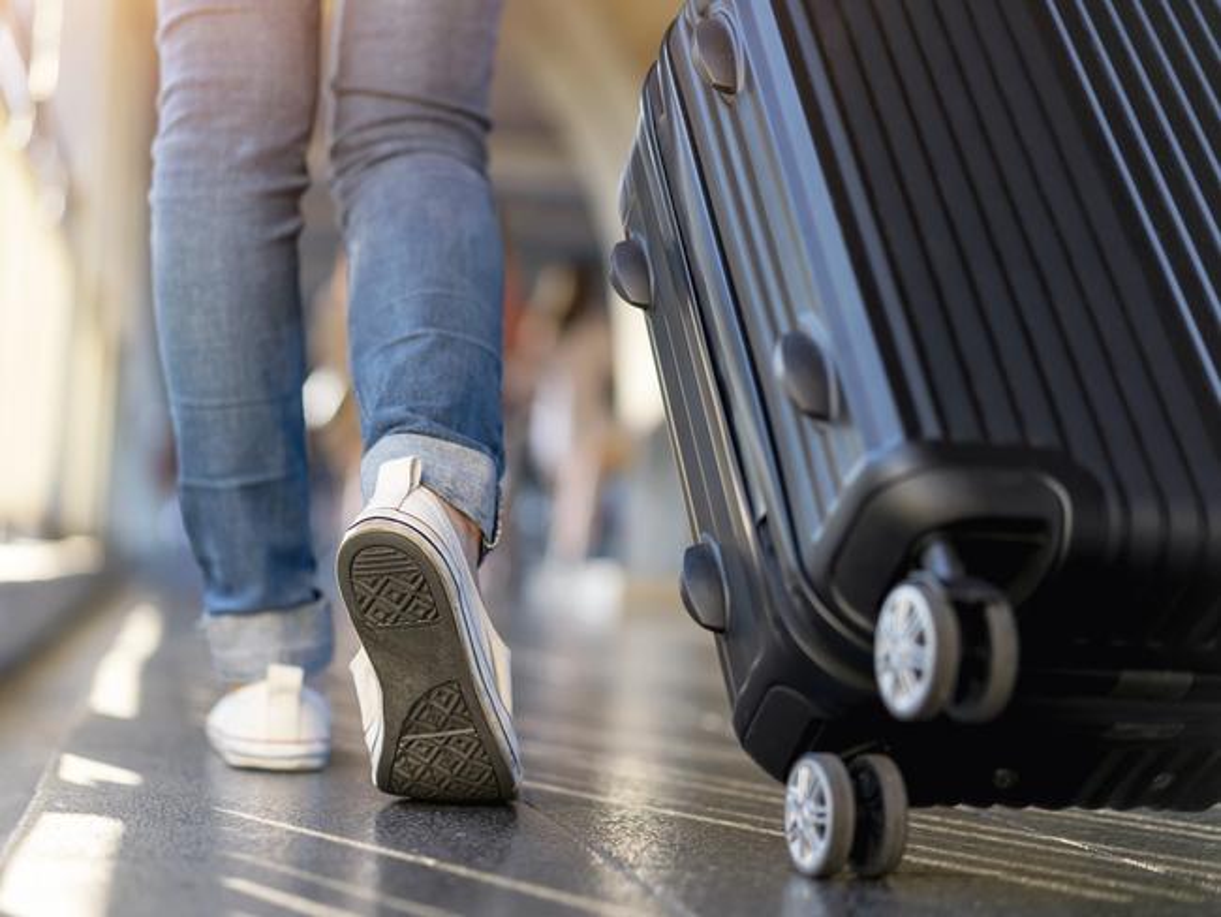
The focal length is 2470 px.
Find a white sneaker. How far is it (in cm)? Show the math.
Position in the image: (425, 651)
Opposite edges: (384, 466), (459, 801)
Span in pixels = sqrt((459 - 384)^2 + (801 - 466)^2) = 343 px
True span ≈ 26.3 cm
Distance from the camera = focal length * true span / span in pixels = 2470 * 26.3 / 343 = 189.4 cm
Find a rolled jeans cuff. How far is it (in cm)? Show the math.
Position in the image: (442, 474)
Opposite edges: (374, 446), (496, 497)
Span in pixels = sqrt((496 - 374)^2 + (497 - 446)^2) = 132 px
True span ≈ 10.5 cm
Distance from the camera = focal length * true span / span in pixels = 2470 * 10.5 / 132 = 196.5 cm
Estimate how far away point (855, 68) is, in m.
1.771
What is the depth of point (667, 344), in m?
1.940
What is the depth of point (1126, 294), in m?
1.744
